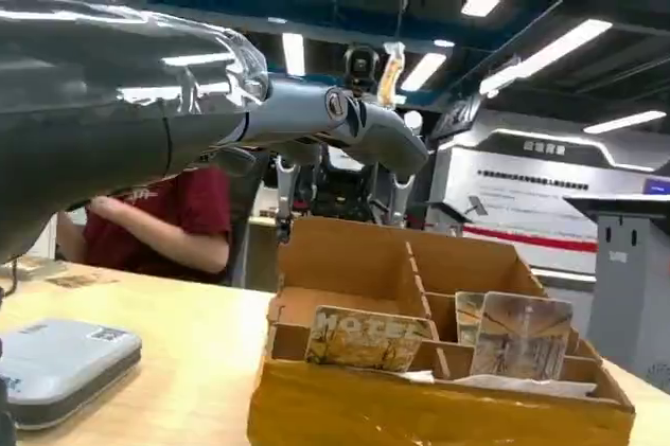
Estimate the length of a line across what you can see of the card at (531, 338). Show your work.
Real span ≈ 5.2 cm
Edges: (478, 332), (566, 343)
Span in pixels = sqrt((566 - 478)^2 + (343 - 332)^2) = 89 px
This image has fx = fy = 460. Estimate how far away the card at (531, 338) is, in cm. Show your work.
Distance from the camera = focal length * real span / span in pixels = 460 * 5.2 / 89 = 26.9 cm
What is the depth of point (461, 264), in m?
0.382
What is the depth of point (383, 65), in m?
2.137
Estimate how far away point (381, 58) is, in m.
2.119
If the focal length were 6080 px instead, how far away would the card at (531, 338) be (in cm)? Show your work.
Distance from the camera = focal length * real span / span in pixels = 6080 * 5.2 / 89 = 355.2 cm
